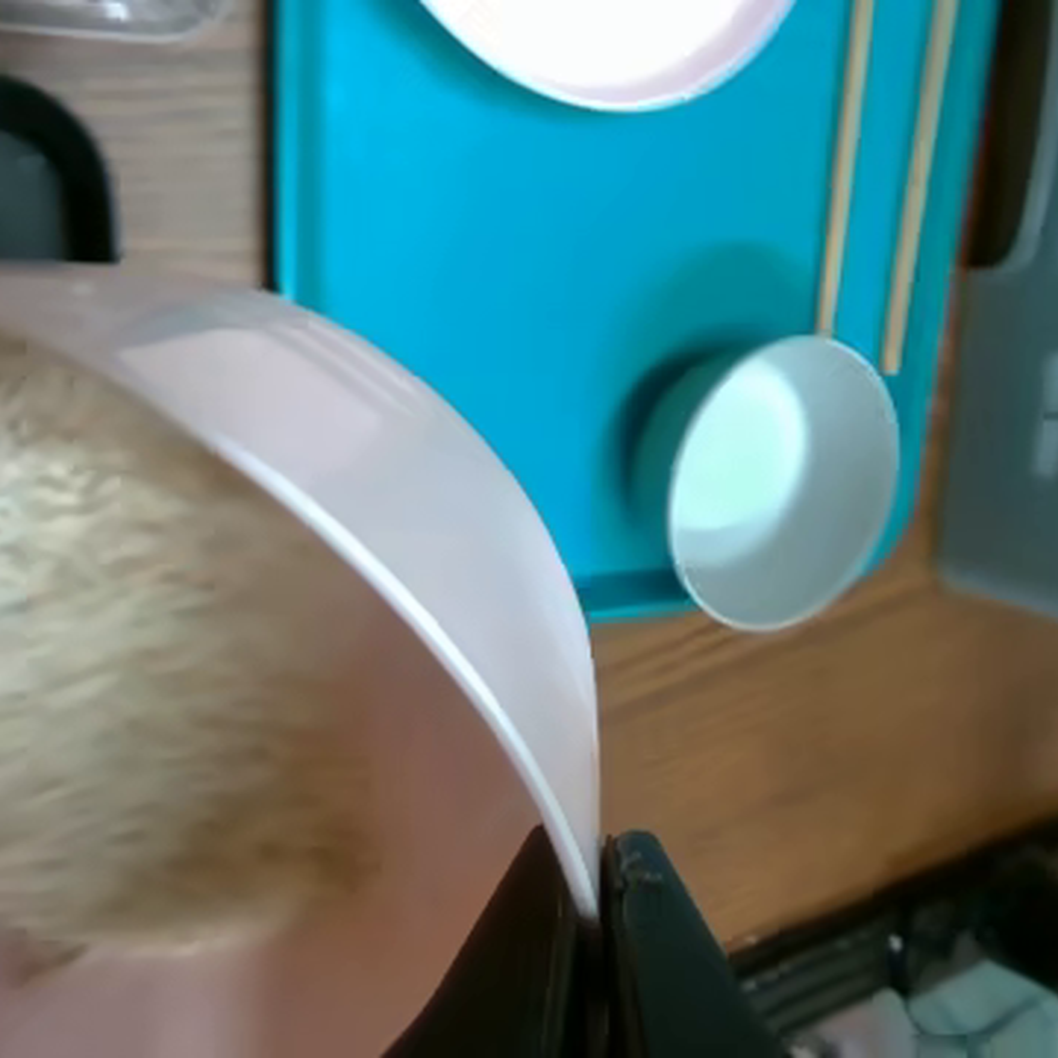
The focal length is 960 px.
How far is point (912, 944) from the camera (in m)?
0.58
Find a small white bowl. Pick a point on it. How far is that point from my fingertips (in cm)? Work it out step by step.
Where the fingertips would meet: at (584, 870), depth ~ 9.5 cm
Small white bowl: at (771, 459), depth ~ 43.1 cm
Forward = object depth - fingertip depth = 43.1 - 9.5 = 33.6 cm
Right of the fingertips ~ 8.1 cm
Down from the fingertips ~ -6.6 cm
Straight-line distance = sqrt(forward**2 + right**2 + down**2) = sqrt(33.6**2 + 8.1**2 + (-6.6)**2) = 35.2 cm
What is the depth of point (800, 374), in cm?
40.6
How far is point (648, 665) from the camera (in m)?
0.43
